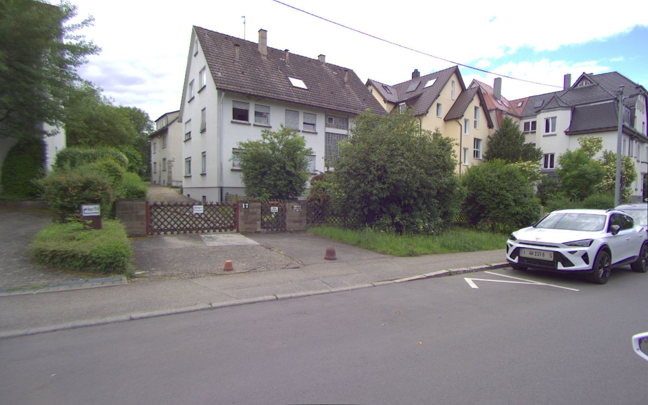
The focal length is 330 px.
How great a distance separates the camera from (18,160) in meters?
13.4

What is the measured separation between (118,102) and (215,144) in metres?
25.9

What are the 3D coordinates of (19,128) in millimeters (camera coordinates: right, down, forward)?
(-12290, -2921, 13280)

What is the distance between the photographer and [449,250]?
24.5 ft

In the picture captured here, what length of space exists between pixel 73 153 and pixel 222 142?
11316mm

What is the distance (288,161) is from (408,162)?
801cm

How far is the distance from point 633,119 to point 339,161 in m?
45.0

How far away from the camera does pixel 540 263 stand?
22.3 ft

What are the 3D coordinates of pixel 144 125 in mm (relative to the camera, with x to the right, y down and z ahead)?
(-33955, -14314, 61973)

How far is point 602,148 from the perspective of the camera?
3181cm

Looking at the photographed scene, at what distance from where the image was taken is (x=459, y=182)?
534 inches

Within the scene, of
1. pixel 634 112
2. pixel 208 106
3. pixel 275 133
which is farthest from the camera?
pixel 634 112

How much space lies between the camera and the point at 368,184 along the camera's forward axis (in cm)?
1177

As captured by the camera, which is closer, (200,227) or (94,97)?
(200,227)

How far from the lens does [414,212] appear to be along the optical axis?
12.1 m

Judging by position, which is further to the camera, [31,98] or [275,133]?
[275,133]

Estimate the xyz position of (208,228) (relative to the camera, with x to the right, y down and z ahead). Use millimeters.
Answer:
(-2626, 515, 7362)

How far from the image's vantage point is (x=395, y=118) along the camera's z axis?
11.7m

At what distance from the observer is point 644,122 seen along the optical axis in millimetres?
42483

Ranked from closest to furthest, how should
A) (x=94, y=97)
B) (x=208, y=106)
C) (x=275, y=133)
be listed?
(x=275, y=133), (x=208, y=106), (x=94, y=97)

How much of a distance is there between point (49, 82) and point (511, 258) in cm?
1644

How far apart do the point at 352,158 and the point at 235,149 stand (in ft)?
36.0

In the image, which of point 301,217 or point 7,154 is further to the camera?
point 7,154
